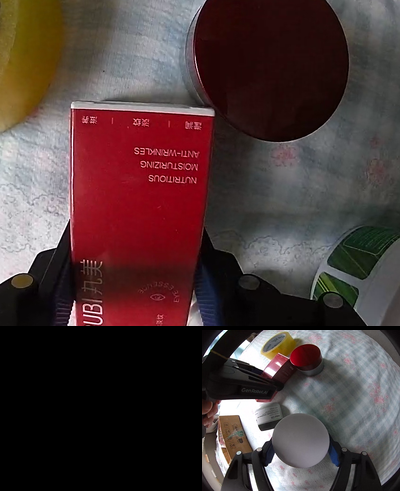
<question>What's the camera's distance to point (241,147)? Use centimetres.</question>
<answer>12.4</answer>
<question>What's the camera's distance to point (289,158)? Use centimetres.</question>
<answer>12.8</answer>
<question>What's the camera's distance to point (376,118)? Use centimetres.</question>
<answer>12.8</answer>
